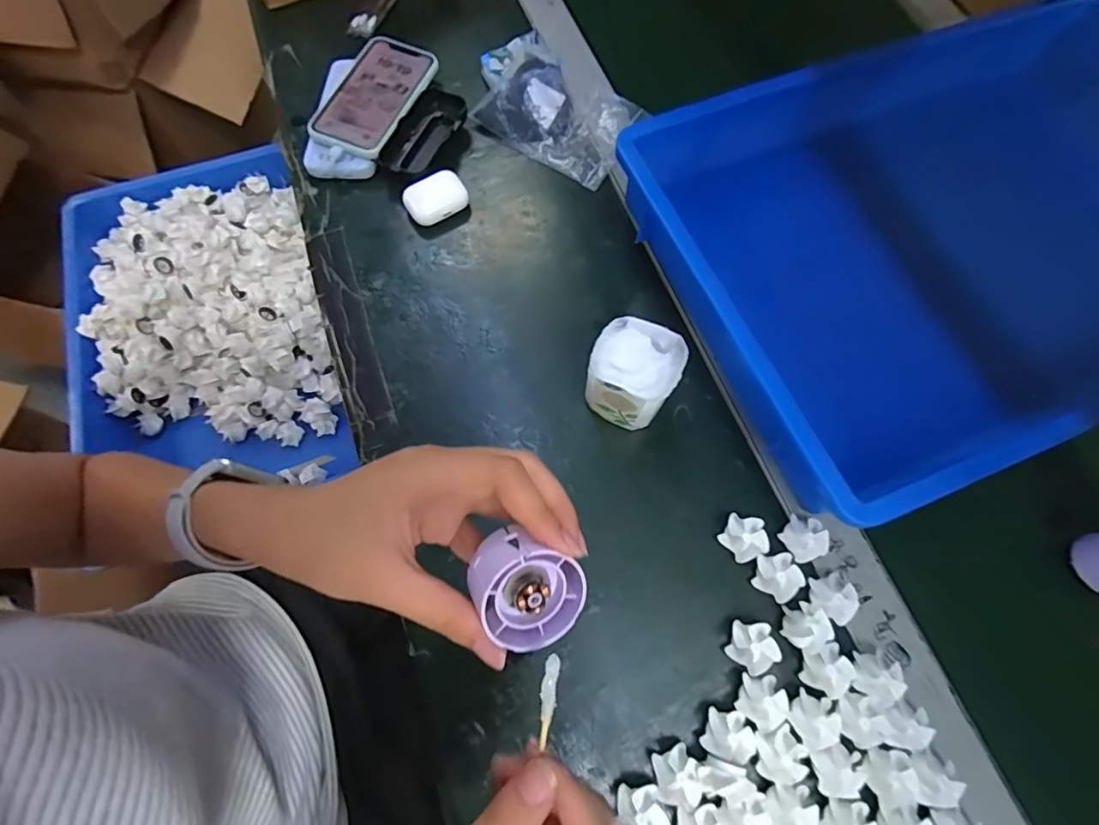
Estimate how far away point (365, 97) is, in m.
0.515
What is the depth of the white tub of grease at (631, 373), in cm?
40.1
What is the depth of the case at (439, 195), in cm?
48.8
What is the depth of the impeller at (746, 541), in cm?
38.0
